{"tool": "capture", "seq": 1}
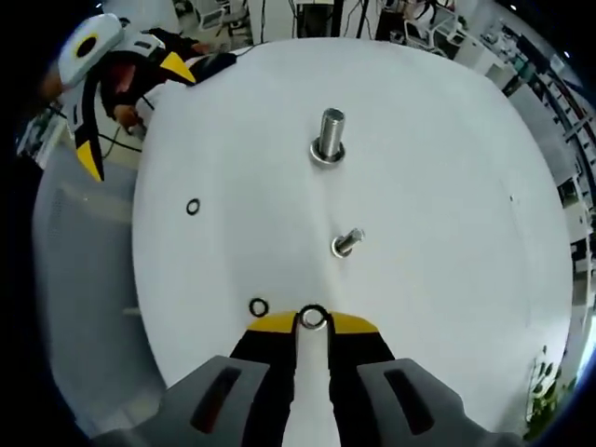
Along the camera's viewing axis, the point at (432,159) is 8.3 inches out.
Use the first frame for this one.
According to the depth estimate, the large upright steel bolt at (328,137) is 6.3 inches from the camera.
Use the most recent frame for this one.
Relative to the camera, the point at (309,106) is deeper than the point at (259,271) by 2.1 inches.
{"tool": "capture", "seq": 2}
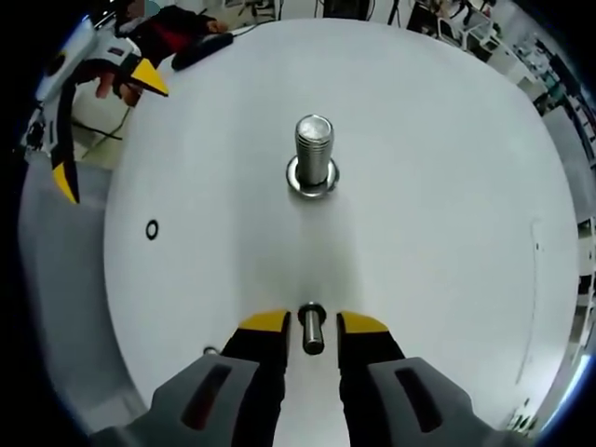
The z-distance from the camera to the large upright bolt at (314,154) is 3.7 inches.
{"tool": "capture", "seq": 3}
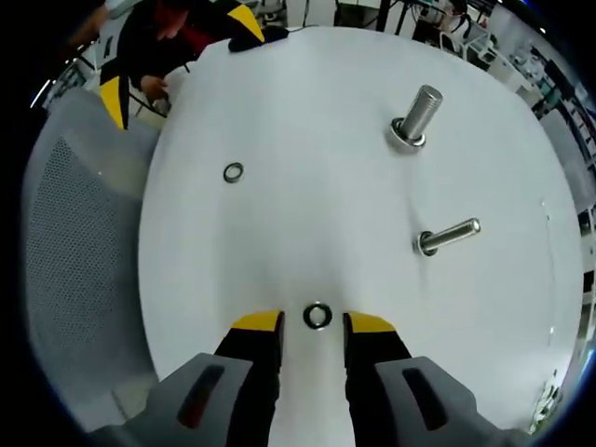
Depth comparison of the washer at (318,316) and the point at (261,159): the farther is the point at (261,159).
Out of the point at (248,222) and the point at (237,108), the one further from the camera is the point at (237,108).
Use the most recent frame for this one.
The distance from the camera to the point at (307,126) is 6.5 inches.
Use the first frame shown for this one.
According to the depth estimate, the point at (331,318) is 3.8 inches from the camera.
